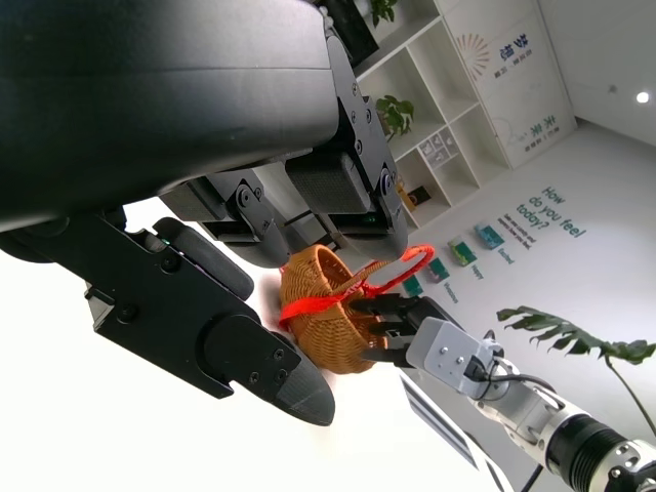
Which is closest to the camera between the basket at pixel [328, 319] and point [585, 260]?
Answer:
It's the basket at pixel [328, 319].
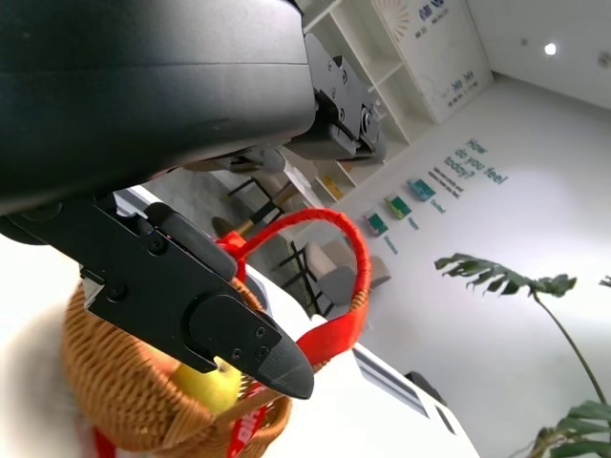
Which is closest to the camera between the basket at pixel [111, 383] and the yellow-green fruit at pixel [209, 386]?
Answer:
It's the basket.
